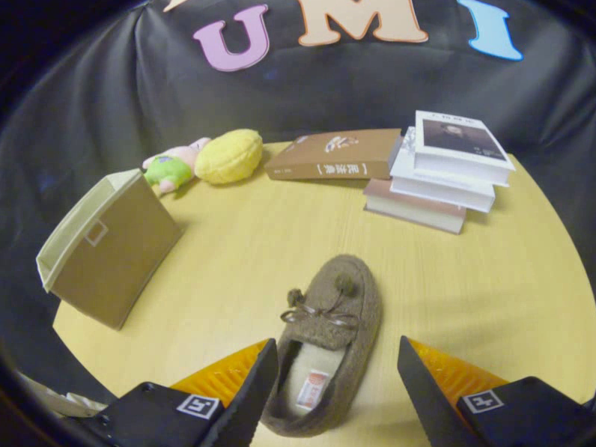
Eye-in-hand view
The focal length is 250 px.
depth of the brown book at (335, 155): 17.5 inches.
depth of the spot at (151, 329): 12.6 inches.
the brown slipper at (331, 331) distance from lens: 7.5 inches.
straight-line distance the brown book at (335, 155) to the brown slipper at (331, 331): 14.2 inches.
